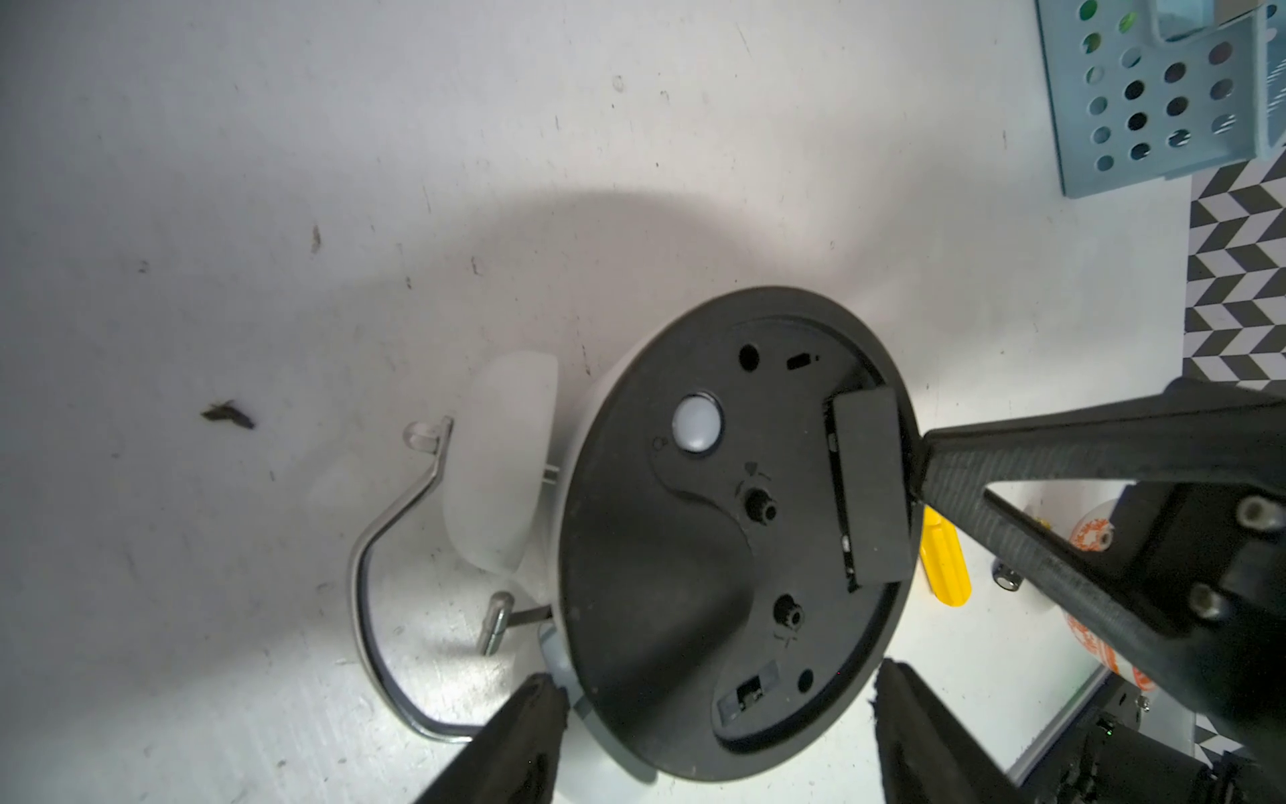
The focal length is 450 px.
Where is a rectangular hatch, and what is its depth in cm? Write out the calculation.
Location: (866, 486)
Edge pixels: (859, 390), (883, 583)
Apparent size = √((883 - 859)² + (583 - 390)²) = 194 px
Real size ≈ 5.4 cm
Distance from the camera = focal length × real size / apparent size = 450 × 5.4 / 194 = 12.5 cm
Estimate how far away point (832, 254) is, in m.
0.203
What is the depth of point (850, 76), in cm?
20.1
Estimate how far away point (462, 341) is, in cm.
12.9
